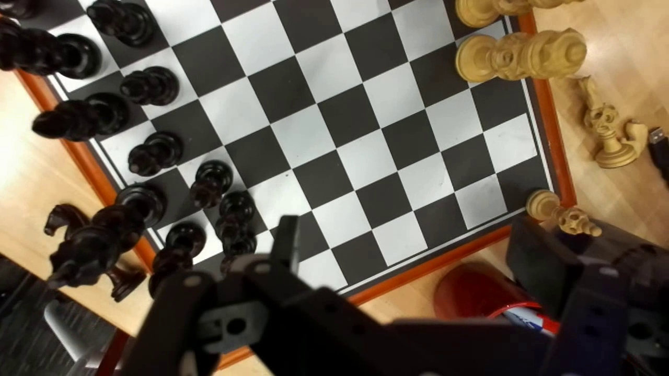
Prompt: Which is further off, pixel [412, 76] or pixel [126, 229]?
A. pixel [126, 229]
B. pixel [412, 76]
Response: B

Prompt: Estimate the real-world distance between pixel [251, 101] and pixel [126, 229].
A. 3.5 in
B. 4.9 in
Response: B

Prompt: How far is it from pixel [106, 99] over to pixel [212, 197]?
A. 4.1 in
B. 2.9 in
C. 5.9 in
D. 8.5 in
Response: A

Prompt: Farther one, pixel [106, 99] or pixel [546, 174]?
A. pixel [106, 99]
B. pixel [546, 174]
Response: B

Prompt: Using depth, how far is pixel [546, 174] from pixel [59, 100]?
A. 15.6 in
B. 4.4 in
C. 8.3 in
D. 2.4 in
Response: A

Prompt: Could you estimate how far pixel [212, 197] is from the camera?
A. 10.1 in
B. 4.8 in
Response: A

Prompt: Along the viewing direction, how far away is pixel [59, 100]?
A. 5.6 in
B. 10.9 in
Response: B

